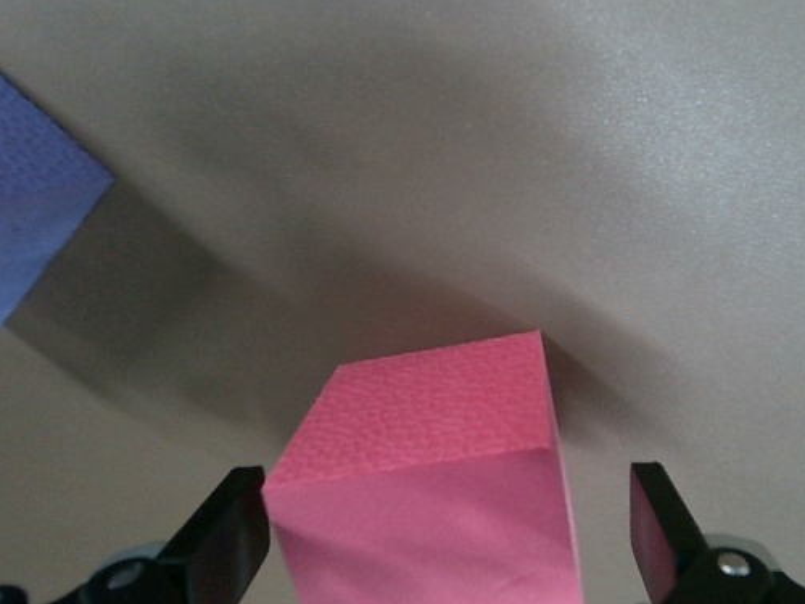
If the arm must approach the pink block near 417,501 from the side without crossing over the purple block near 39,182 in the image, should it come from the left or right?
right
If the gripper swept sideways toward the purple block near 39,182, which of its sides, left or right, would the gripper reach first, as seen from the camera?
right
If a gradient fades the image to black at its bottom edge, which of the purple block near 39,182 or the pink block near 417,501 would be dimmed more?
the pink block
